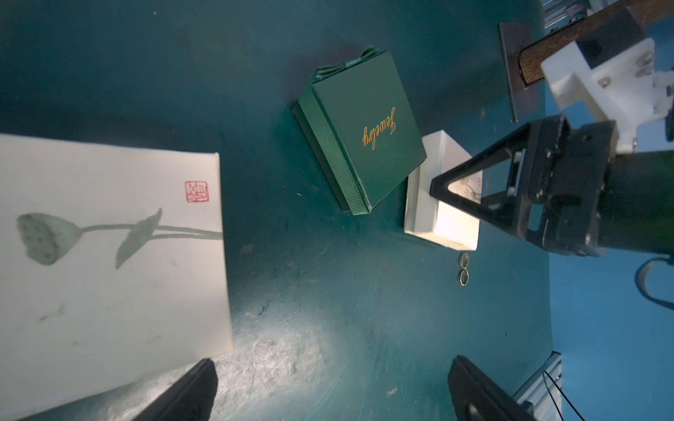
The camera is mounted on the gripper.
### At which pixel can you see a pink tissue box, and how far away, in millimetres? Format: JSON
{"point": null, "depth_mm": null}

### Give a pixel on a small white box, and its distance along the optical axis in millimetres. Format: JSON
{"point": [441, 219], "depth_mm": 203}

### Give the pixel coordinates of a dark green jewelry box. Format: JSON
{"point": [364, 131]}

